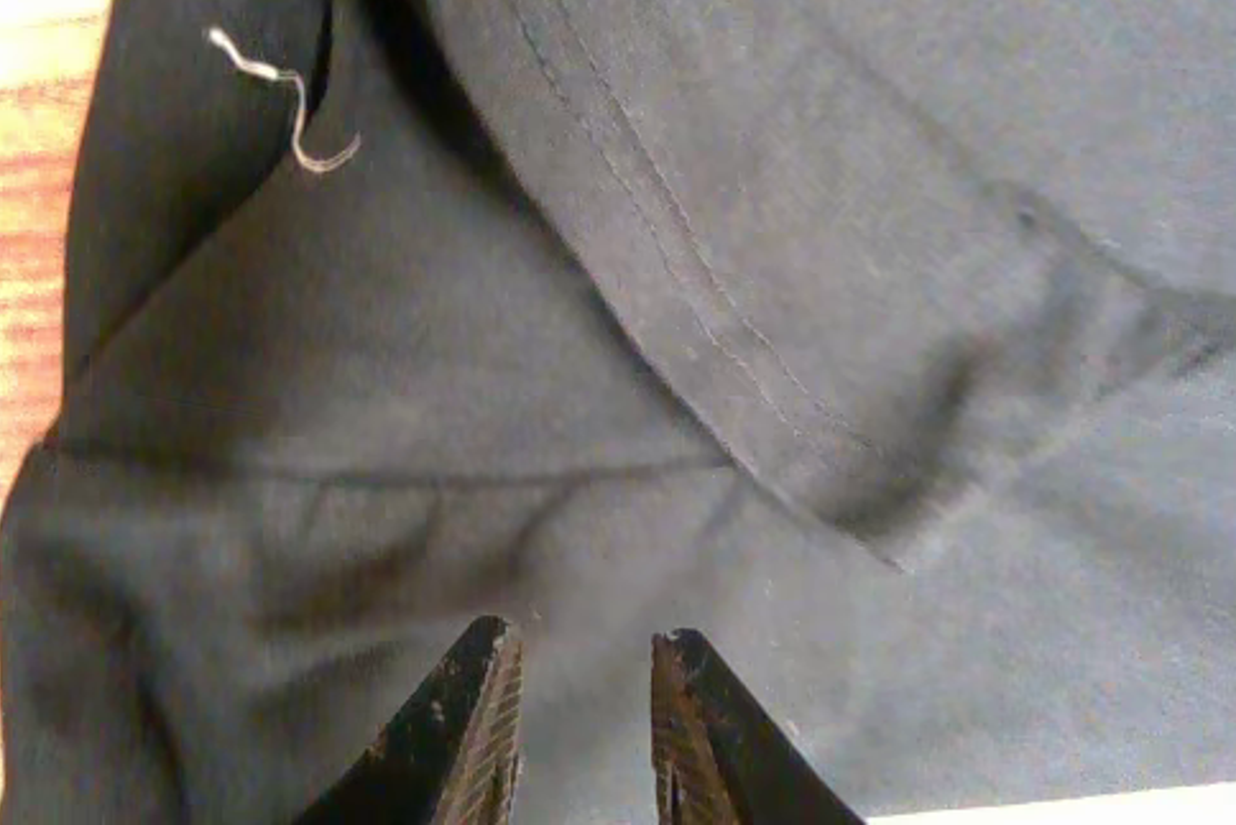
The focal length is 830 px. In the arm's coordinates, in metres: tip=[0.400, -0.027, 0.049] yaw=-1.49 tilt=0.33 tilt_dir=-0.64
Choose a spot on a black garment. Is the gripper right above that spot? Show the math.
Black garment: at (854, 233)
Where the gripper would land: (517, 489)
Error right in the picture ≈ 0.063 m
Error up in the picture ≈ 0.046 m
Picture right, in the arm's axes = (cos(yaw), sin(yaw)) = (cos(-1.49), sin(-1.49)) = (0.081, -0.997)
Picture up, in the arm's axes = (-sin(yaw), cos(yaw)) = (0.997, 0.081)
Move = error right · picture right + error up · picture up = 0.063 · (0.081, -0.997) + 0.046 · (0.997, 0.081) = (0.051, -0.059) m
Target = tip + move = (0.400, -0.027) + (0.051, -0.059) = (0.451, -0.086) m
Length of the move = √(0.051² + (-0.059)²) = 0.078 m
Lined up (within 0.02 m)? 0.078 ≥ 0.02, so no
